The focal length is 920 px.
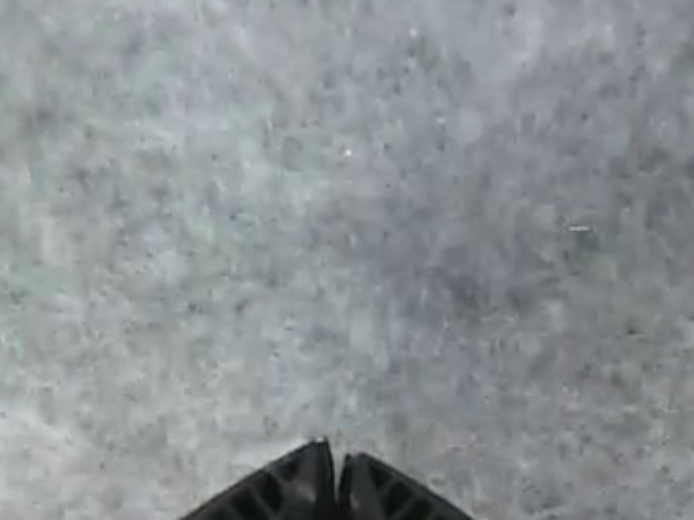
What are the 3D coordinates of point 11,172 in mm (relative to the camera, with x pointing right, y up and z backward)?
(-52, 13, -149)

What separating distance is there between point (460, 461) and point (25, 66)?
0.300 ft

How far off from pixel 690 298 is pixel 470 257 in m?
0.035

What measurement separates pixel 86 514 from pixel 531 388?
0.074m

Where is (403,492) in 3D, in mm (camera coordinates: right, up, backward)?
(7, -31, -119)

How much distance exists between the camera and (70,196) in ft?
0.486

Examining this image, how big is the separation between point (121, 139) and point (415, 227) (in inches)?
1.87

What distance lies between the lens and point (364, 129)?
14.4cm

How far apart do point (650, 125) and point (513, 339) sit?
39 millimetres

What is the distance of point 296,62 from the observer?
0.145 m

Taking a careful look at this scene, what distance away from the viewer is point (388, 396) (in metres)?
0.145

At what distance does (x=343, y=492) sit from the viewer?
12.3cm

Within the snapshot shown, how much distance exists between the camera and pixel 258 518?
0.116 m

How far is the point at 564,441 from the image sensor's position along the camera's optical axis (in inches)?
5.61

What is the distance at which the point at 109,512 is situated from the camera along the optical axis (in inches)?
5.86

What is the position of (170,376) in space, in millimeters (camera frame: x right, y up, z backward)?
(-28, -19, -147)

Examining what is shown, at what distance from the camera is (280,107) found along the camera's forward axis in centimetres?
14.5

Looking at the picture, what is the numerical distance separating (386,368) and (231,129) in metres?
0.044
